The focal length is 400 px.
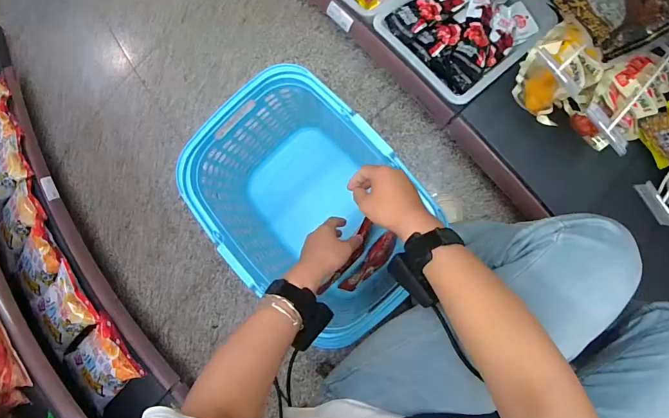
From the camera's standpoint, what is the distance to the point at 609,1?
0.326 metres

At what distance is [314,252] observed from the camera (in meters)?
0.541

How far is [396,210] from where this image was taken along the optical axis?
437mm

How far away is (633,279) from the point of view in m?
0.354

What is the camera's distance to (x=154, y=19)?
1035 millimetres

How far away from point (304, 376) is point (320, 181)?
47.1cm

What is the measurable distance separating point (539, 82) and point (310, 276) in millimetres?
472

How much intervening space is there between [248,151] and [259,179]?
3.99 inches

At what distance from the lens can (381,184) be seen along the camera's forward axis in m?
0.464

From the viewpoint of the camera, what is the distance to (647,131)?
0.593m

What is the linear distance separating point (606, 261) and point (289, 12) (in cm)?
93.7

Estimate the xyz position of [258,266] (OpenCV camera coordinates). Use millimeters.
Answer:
(-136, 100, 683)

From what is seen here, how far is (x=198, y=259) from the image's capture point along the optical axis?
0.937 m

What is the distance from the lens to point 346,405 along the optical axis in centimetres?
42.5

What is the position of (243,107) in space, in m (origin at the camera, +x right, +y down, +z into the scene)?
(-0.168, -0.180, 0.690)

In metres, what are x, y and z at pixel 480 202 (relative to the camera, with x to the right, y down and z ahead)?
(0.333, -0.014, 0.872)
